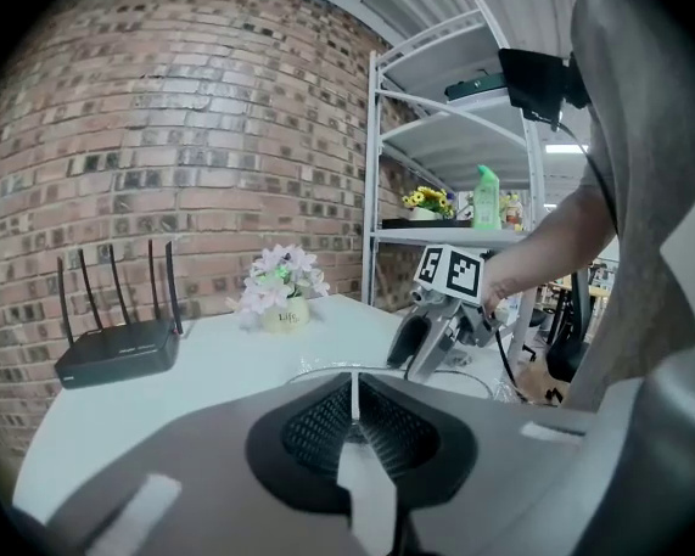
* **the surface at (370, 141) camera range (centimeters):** 67.7
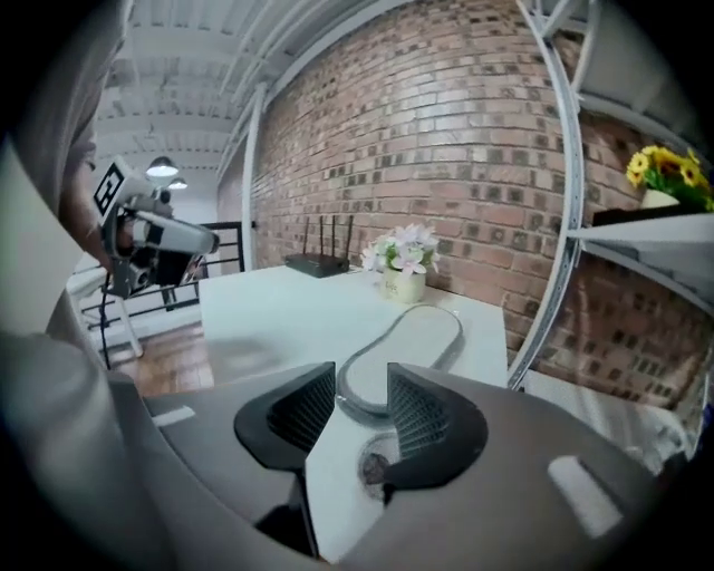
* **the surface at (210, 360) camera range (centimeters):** 18.5
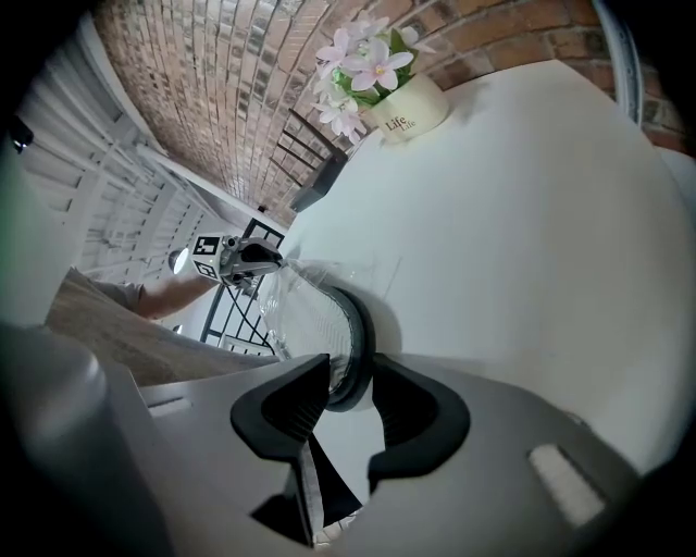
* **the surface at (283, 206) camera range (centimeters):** 141.3
